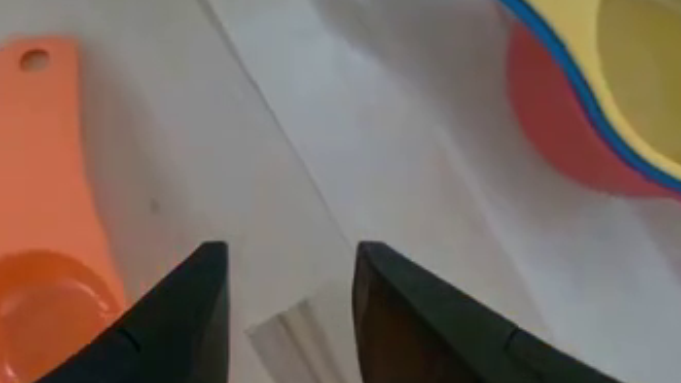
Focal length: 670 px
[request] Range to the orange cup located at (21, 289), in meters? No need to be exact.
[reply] 0.19 m.
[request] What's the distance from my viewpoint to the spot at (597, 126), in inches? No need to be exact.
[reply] 7 in.
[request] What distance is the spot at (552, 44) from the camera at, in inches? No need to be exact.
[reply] 7 in.
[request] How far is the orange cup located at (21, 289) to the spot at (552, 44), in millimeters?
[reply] 160 mm.
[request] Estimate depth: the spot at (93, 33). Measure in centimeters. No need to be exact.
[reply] 21 cm.
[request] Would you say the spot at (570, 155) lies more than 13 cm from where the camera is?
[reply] Yes.
